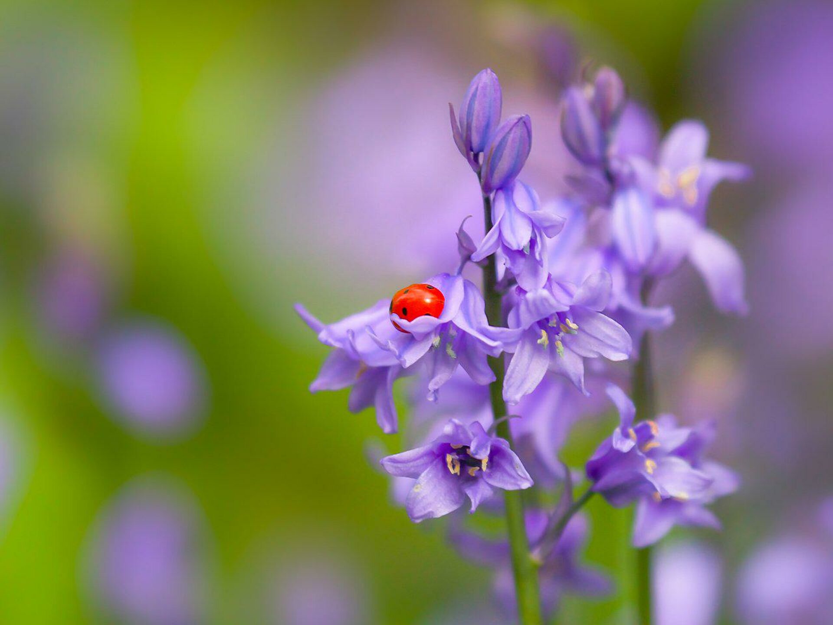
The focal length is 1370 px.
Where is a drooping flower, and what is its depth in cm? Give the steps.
Pixel: (659, 472)
Opposite edges: (611, 436), (719, 522)
Span in pixels = √((719 − 611)² + (522 − 436)²) = 138 px
Real span ≈ 1.8 cm
Depth = focal length × real span ÷ span in pixels = 1370 × 1.8 ÷ 138 = 17.9 cm
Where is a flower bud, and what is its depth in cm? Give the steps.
Pixel: (480, 111)
Opposite edges: (472, 152), (488, 69)
Span in pixels = √((488 − 472)² + (152 − 69)²) = 85 px
Real span ≈ 1.0 cm
Depth = focal length × real span ÷ span in pixels = 1370 × 1.0 ÷ 85 = 16.1 cm
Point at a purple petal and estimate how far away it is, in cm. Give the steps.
Pixel: (719, 271)
Opposite edges: (700, 231), (740, 314)
Span in pixels = √((740 − 700)² + (314 − 231)²) = 92 px
Real span ≈ 1.3 cm
Depth = focal length × real span ÷ span in pixels = 1370 × 1.3 ÷ 92 = 19.4 cm
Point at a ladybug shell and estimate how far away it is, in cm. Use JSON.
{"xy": [416, 303], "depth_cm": 16.2}
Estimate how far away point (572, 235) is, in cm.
18.9
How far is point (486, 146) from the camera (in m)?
0.167
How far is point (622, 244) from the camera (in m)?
0.182
